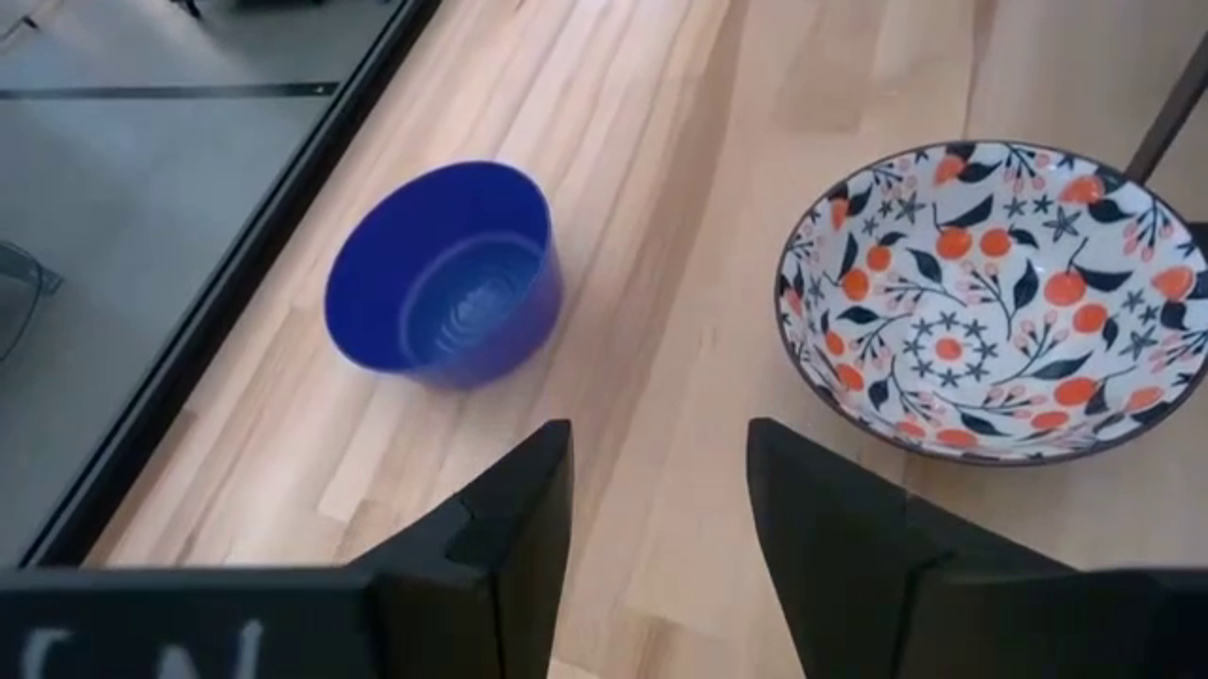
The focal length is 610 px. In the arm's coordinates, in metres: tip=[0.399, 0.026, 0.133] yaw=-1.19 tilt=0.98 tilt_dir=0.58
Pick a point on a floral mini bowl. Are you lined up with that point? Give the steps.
Floral mini bowl: at (991, 276)
Going straight down, the gripper lands at: (747, 607)
Error right in the image ≈ 0.108 m
Error up in the image ≈ 0.108 m
Image right, in the arm's axes = (cos(yaw), sin(yaw)) = (cos(-1.19), sin(-1.19)) = (0.372, -0.928)
Image up, in the arm's axes = (-sin(yaw), cos(yaw)) = (0.928, 0.372)
Move = error right × image right + error up × image up = 0.108 × (0.372, -0.928) + 0.108 × (0.928, 0.372) = (0.140, -0.060) m
Target = tip + move = (0.399, 0.026) + (0.140, -0.060) = (0.539, -0.034) m
Distance to move = √(0.140² + (-0.060)²) = 0.152 m
Lined up (within 0.02 m)? 0.152 ≥ 0.02, so no
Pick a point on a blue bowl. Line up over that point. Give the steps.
Blue bowl: at (442, 302)
Going straight down, the gripper lands at: (747, 607)
Error right in the image ≈ -0.143 m
Error up in the image ≈ 0.163 m
Image right, in the arm's axes = (cos(yaw), sin(yaw)) = (cos(-1.19), sin(-1.19)) = (0.372, -0.928)
Image up, in the arm's axes = (-sin(yaw), cos(yaw)) = (0.928, 0.372)
Move = error right × image right + error up × image up = -0.143 × (0.372, -0.928) + 0.163 × (0.928, 0.372) = (0.098, 0.193) m
Target = tip + move = (0.399, 0.026) + (0.098, 0.193) = (0.497, 0.219) m
Distance to move = √(0.098² + 0.193²) = 0.216 m
Lined up to begin with (within 0.02 m)? 0.216 ≥ 0.02, so no
